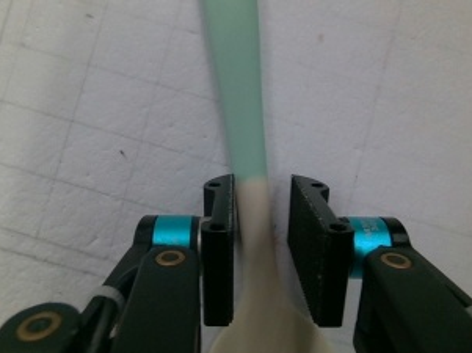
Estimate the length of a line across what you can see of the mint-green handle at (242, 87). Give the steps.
True size ≈ 1.4 cm
Opposite edges: (219, 90), (261, 85)
Size in the image = sqrt((261 - 219)^2 + (90 - 85)^2) = 42 px
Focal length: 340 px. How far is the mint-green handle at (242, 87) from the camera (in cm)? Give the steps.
Depth = focal length * true size / size in the image = 340 * 1.4 / 42 = 11.3 cm
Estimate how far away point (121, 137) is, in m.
0.11
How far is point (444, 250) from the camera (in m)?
0.11
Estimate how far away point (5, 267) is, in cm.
10.9
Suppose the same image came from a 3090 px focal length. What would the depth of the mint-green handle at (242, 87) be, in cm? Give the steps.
Depth = focal length * true size / size in the image = 3090 * 1.4 / 42 = 103.0 cm
